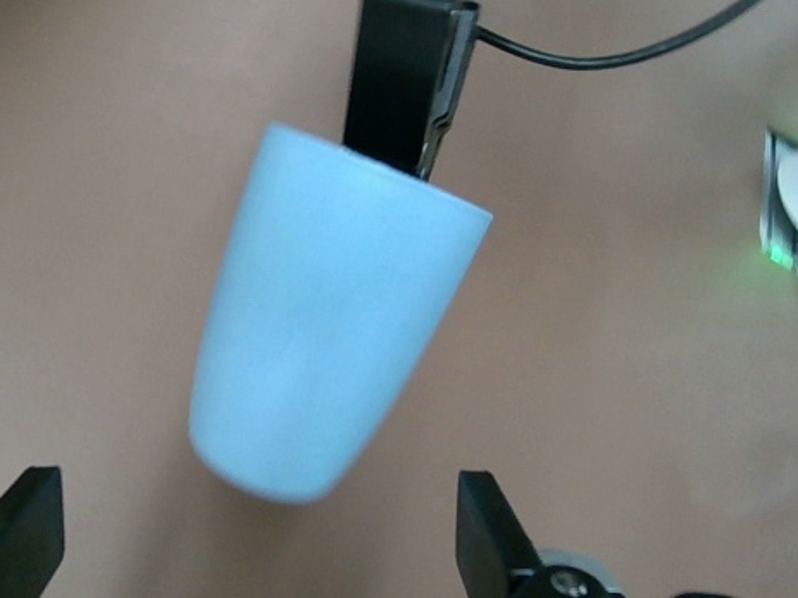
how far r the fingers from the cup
73 millimetres.
